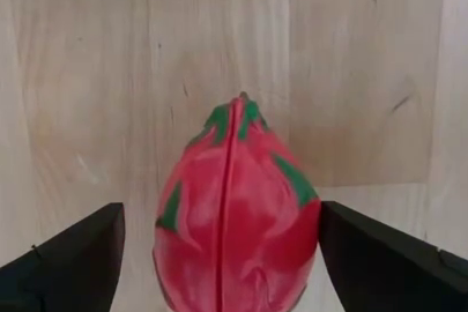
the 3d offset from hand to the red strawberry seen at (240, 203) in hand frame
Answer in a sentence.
My fingers reach the red strawberry seen at (240, 203) once I move 0.003 m right, 0.012 m up and 0.015 m back.

